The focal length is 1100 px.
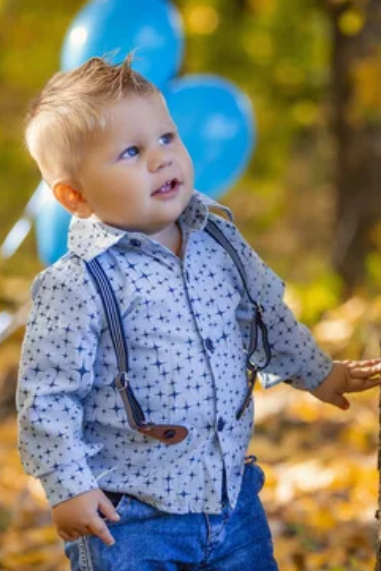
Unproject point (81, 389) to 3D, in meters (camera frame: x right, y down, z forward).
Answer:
(-0.21, 0.20, 2.09)

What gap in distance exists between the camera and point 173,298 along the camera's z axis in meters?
2.17

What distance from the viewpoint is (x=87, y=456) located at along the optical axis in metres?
2.11

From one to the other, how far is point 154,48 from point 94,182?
2977 mm

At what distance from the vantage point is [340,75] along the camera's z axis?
8.14 meters

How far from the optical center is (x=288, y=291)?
316 inches

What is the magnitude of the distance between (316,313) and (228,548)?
5.39 m

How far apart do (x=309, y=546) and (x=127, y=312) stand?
5.96ft

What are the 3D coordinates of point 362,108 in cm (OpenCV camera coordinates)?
(115, -118, 744)

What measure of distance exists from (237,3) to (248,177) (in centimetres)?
211

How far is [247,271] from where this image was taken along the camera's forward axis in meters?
2.34

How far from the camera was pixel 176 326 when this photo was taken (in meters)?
2.15

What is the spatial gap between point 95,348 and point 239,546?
558 mm

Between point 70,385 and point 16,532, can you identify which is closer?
point 70,385

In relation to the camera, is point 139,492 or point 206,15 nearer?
point 139,492

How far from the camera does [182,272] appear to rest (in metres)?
2.21

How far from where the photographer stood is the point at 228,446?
2.22m

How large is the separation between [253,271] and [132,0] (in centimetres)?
298

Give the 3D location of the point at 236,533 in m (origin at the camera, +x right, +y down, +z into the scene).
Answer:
(0.10, 0.52, 2.30)

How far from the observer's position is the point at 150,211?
217 cm

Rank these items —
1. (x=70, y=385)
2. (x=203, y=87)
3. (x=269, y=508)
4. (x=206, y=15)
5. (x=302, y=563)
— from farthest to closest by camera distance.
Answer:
1. (x=206, y=15)
2. (x=203, y=87)
3. (x=269, y=508)
4. (x=302, y=563)
5. (x=70, y=385)

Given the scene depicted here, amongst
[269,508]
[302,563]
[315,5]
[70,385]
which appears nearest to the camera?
[70,385]

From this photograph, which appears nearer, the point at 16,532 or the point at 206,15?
the point at 16,532
